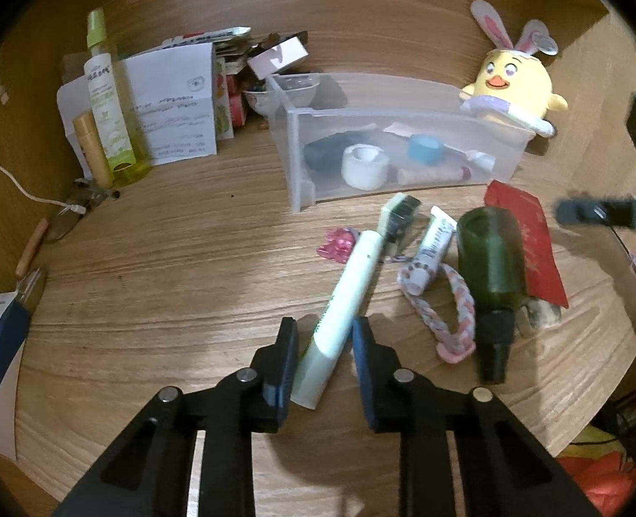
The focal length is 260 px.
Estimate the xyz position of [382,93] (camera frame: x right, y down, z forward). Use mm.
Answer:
(79, -209, 277)

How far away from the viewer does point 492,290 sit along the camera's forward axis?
108 mm

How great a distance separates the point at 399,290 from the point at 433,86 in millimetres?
307

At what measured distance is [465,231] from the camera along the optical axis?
13.2 centimetres

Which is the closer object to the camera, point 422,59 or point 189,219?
point 189,219

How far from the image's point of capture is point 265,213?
0.194 metres

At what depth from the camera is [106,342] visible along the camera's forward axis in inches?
4.68

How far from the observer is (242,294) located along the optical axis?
14.6 centimetres

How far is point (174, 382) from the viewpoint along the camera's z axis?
10.9 cm

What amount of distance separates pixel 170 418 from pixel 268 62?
356 millimetres

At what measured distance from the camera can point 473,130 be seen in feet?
0.567

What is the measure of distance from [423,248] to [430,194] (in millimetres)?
96

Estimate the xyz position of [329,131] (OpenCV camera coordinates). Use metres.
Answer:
(0.007, -0.079, 0.151)

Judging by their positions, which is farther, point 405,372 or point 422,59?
point 422,59

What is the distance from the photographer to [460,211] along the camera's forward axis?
0.655ft

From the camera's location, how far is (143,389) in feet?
0.343

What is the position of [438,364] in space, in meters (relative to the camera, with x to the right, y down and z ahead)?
(0.061, 0.054, 0.117)

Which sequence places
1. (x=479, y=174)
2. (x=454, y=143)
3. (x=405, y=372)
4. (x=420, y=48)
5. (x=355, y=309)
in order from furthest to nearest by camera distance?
(x=420, y=48) > (x=479, y=174) > (x=454, y=143) > (x=355, y=309) > (x=405, y=372)

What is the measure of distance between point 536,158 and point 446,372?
1.427 feet

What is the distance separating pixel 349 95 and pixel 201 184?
0.199m

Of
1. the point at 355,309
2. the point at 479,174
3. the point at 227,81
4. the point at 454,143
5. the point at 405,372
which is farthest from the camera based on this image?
the point at 227,81

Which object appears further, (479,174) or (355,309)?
(479,174)

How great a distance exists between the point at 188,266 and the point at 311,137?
0.115 m
